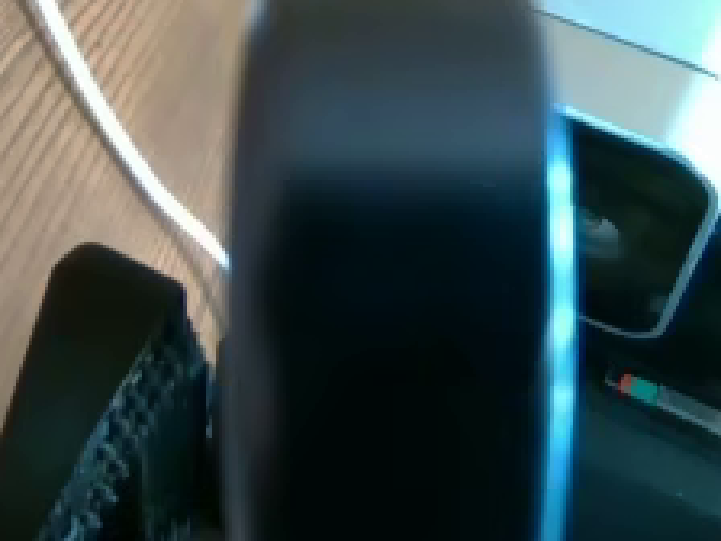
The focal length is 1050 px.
The camera sees the phone @ (394, 310) at a depth of 4.6 cm.
For point (626, 307) versus point (40, 46), the deeper object is point (40, 46).
Judging by eye, point (365, 339) is 4.6 cm from the camera.
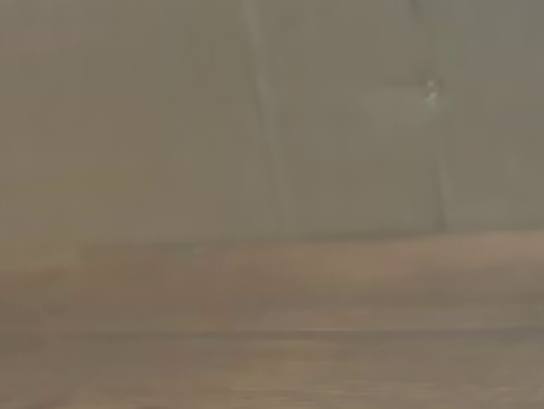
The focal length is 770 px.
The camera sees the cardboard wall @ (307, 43) at a depth of 62.8 cm.
For point (445, 350) versus point (264, 291), the deeper object is point (264, 291).
Judging by eye, point (205, 165) is 70.7 cm from the camera.
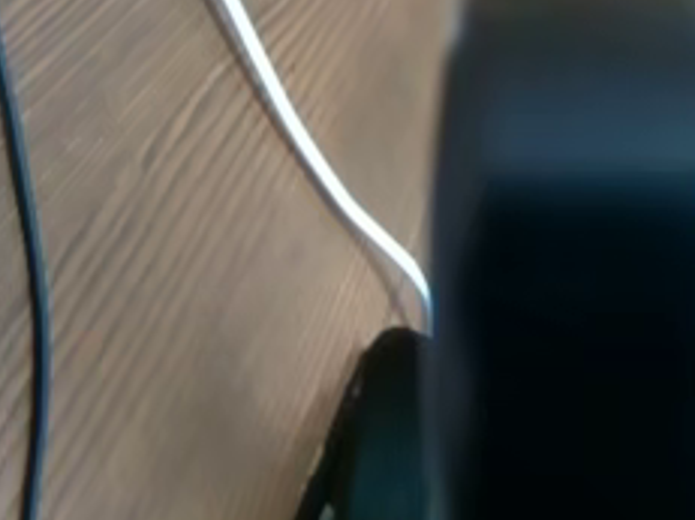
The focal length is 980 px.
The camera sees point (278, 28) at a depth of 60.4 cm.
For point (341, 287) versus point (100, 440), the deeper object is point (341, 287).
Judging by eye, point (28, 431) is 40.6 cm from the camera.
